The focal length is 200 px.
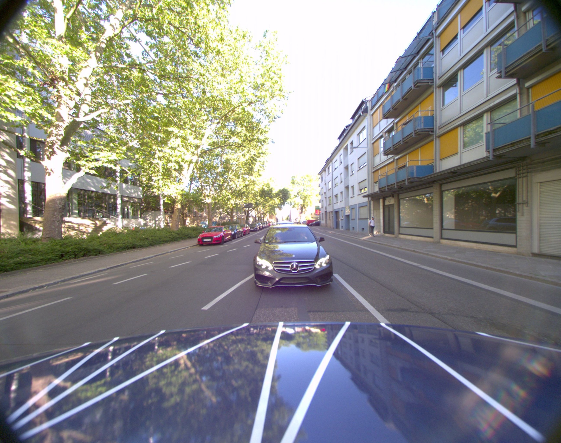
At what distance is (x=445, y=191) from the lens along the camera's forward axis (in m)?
10.7

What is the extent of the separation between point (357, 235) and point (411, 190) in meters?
7.64

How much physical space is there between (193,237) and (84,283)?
507 inches

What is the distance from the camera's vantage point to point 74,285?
6.05m

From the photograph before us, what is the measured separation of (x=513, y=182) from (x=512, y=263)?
3.32m

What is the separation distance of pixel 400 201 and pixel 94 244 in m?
19.1

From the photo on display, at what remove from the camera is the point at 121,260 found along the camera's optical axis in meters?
9.30

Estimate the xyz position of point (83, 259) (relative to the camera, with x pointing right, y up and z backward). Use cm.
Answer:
(-879, -160, -872)

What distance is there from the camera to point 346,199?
2763 cm

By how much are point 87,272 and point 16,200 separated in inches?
456

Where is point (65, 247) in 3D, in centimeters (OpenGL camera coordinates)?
(-885, -100, -808)

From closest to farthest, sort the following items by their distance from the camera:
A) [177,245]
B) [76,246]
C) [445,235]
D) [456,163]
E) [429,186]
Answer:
[76,246], [456,163], [445,235], [429,186], [177,245]

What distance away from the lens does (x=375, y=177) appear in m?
18.7

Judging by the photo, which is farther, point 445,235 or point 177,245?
point 177,245

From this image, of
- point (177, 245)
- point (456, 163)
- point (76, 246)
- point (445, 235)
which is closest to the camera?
point (76, 246)

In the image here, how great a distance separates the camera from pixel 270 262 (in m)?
4.21

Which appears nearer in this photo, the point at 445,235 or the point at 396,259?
the point at 396,259

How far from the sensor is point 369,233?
1939cm

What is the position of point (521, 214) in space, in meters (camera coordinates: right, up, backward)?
(8.74, 0.32, -7.17)

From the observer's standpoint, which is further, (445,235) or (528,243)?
(445,235)

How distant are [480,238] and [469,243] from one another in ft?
1.87

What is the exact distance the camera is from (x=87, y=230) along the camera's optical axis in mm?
15500

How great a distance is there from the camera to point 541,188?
6.68m
